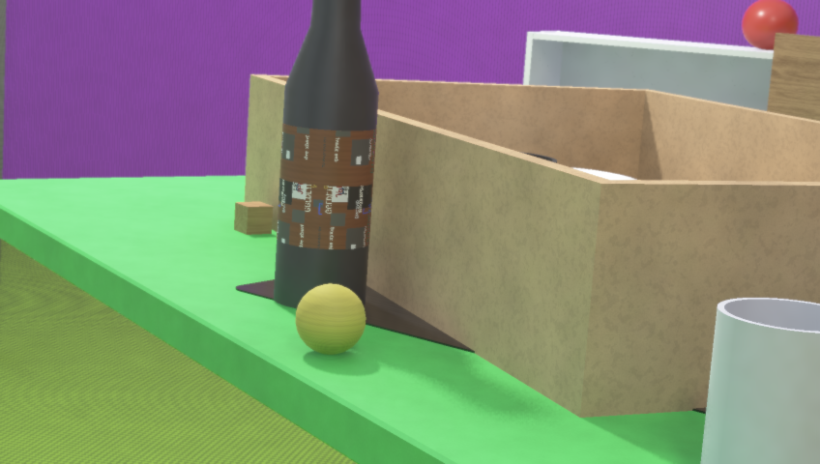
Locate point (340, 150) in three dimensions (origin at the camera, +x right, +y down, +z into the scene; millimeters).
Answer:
(-43, -51, 921)

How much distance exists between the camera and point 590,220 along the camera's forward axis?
0.741m

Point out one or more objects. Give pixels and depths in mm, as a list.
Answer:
- mug [764,384]: 633 mm
- block [252,217]: 1188 mm

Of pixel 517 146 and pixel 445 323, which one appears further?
pixel 517 146

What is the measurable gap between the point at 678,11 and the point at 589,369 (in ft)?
9.404

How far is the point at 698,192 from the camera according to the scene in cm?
75.4

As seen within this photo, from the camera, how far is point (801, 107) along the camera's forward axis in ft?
6.062

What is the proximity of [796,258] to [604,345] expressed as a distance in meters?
0.120

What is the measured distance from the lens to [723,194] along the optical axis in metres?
0.760

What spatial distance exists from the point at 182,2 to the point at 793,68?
97.32 inches

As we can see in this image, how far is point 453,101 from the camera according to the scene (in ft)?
4.387

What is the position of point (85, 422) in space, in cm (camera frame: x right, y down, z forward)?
(-59.1, 34.8, 270.4)

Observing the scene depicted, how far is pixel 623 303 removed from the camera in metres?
0.748

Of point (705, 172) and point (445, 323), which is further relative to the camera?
point (705, 172)

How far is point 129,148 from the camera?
13.652 feet

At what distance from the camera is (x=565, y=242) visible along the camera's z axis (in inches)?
30.09

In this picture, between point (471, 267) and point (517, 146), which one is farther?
point (517, 146)

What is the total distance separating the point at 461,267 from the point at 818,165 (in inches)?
16.72
